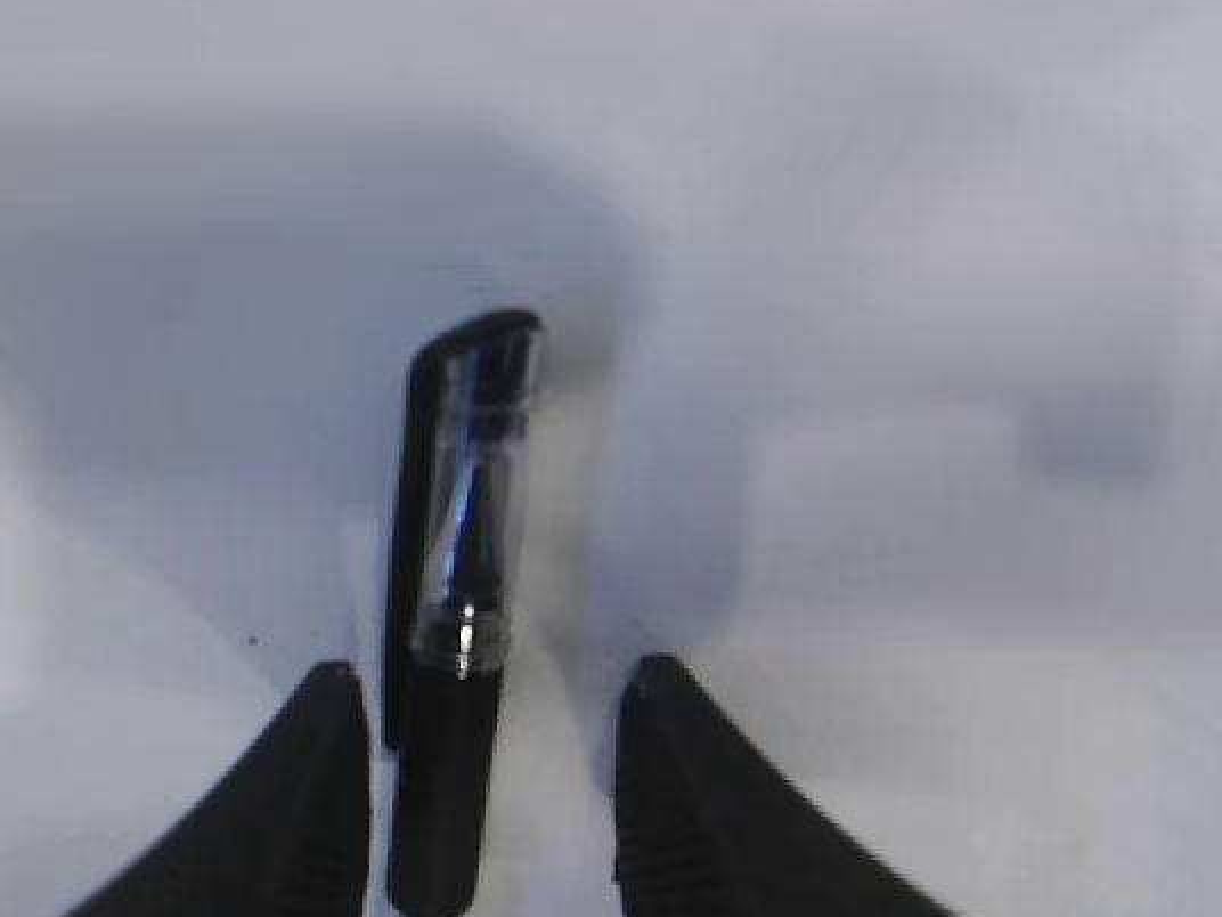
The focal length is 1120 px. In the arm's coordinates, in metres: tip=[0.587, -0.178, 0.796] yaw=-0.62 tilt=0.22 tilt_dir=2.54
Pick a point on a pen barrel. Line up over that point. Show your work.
Pen barrel: pixel (443, 772)
Spot straight below the gripper: (484, 690)
Offset right in the picture ≈ -0.002 m
Offset up in the picture ≈ -0.002 m
Picture right, in the arm's axes = (cos(yaw), sin(yaw)) = (cos(-0.62), sin(-0.62)) = (0.814, -0.581)
Picture up, in the arm's axes = (-sin(yaw), cos(yaw)) = (0.581, 0.814)
Move = offset right × picture right + offset up × picture up = -0.002 × (0.814, -0.581) + (-0.002) × (0.581, 0.814) = (-0.003, 0.000) m
Goal = tip + move = (0.587, -0.178) + (-0.003, 0.000) = (0.584, -0.178) m
Distance to move = √((-0.003)² + 0.000²) = 0.003 m
Lined up before the move (within 0.02 m)? 0.003 < 0.02, so yes
